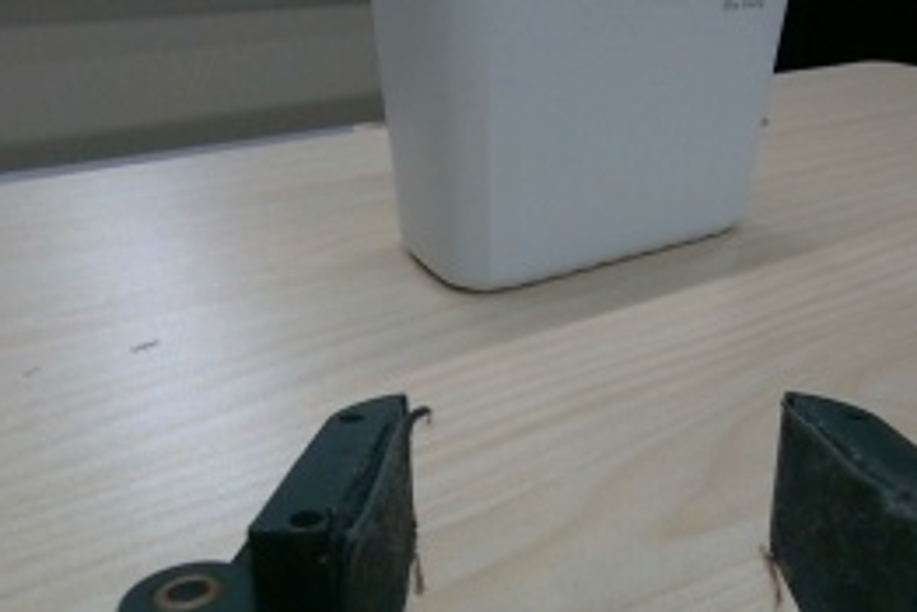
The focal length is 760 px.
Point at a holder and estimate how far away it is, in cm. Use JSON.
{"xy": [572, 113], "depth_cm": 24.9}
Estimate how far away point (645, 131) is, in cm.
26.8
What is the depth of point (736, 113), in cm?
28.7
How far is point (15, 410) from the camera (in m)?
0.214
